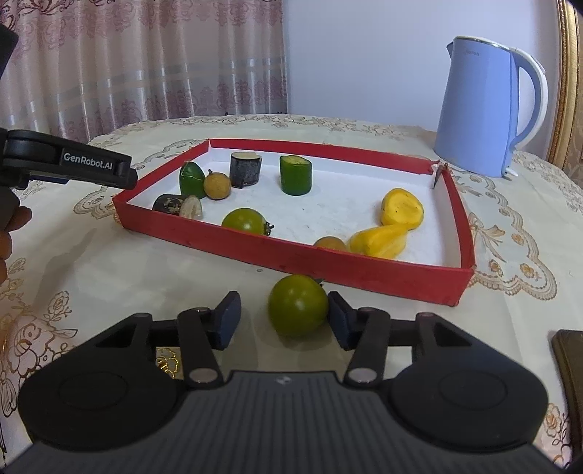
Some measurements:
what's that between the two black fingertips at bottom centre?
It's a round green fruit or vegetable.
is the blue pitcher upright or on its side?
upright
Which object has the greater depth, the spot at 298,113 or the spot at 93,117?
The spot at 298,113
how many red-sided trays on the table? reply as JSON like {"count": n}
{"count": 1}
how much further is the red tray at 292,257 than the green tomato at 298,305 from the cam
Approximately 0.045 m
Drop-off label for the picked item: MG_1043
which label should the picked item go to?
MG_1043
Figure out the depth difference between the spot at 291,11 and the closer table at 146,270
Approximately 0.816 m
